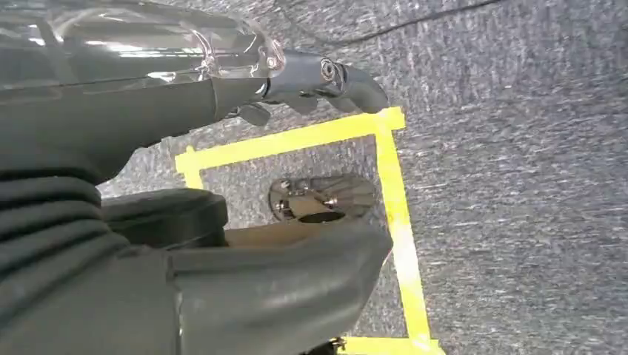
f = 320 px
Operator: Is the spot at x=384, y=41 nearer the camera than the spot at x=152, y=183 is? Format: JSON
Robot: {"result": true}
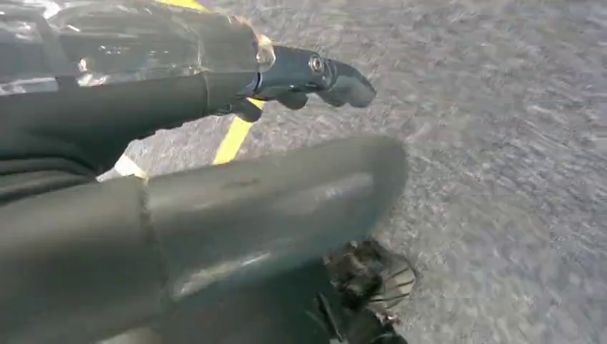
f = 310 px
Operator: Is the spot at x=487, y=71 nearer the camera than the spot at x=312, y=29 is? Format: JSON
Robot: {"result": true}
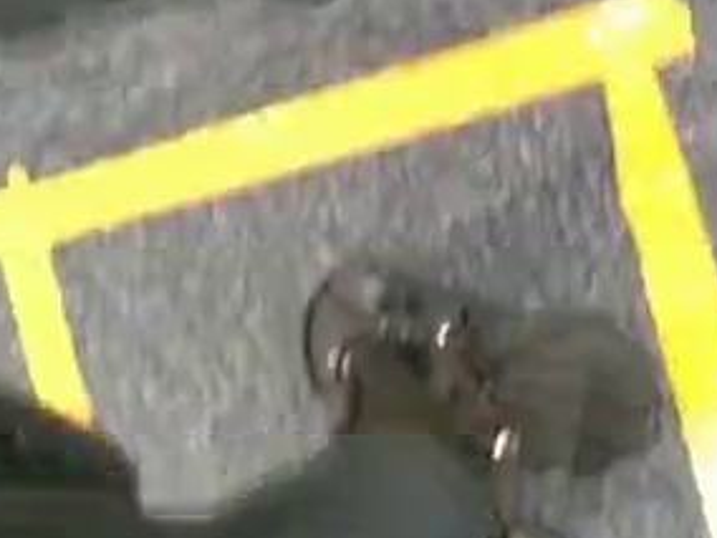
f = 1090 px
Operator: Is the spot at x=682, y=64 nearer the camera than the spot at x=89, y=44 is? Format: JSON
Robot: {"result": true}
